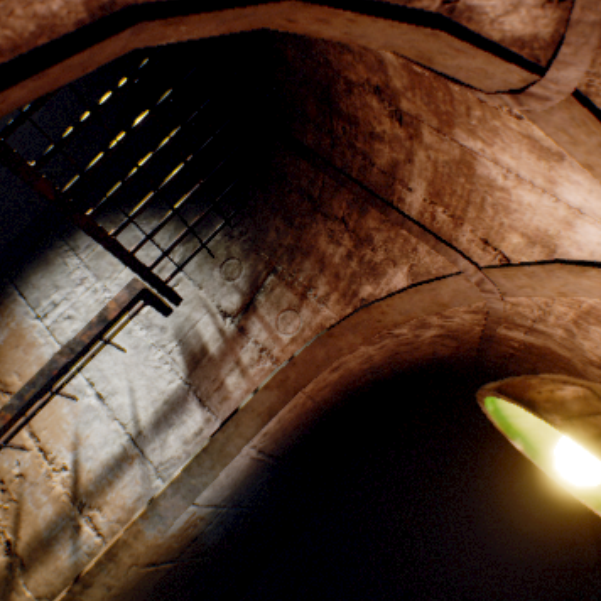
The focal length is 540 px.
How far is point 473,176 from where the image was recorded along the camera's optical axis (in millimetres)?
1613

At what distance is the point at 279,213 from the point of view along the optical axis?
236 cm

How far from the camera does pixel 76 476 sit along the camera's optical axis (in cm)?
235

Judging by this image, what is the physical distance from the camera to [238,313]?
243 cm

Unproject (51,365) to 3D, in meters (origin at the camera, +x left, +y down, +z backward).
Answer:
(1.03, 0.26, -2.21)

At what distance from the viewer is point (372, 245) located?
83.3 inches

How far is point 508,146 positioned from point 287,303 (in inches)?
47.7

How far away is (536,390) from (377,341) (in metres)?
1.23

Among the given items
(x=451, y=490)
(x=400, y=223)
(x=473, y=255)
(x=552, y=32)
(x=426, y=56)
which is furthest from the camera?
(x=451, y=490)

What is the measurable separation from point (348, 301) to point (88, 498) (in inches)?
54.1

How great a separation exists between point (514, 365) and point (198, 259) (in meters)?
1.55

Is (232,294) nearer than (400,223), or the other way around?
(400,223)

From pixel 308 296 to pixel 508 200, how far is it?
0.97 m

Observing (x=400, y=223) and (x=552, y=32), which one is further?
(x=400, y=223)

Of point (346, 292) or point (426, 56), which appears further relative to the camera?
point (346, 292)

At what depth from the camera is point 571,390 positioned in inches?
43.5

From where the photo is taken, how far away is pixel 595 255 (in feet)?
4.88

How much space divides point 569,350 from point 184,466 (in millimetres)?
1571

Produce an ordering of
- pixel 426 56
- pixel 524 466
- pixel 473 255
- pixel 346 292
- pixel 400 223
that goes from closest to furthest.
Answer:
pixel 426 56 → pixel 473 255 → pixel 400 223 → pixel 346 292 → pixel 524 466

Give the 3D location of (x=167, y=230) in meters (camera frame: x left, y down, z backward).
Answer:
(0.67, -0.36, -2.66)

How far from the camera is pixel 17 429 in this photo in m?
2.30

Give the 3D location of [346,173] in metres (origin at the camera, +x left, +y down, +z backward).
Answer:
(-0.18, -0.50, -2.06)

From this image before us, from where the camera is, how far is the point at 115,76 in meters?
2.86
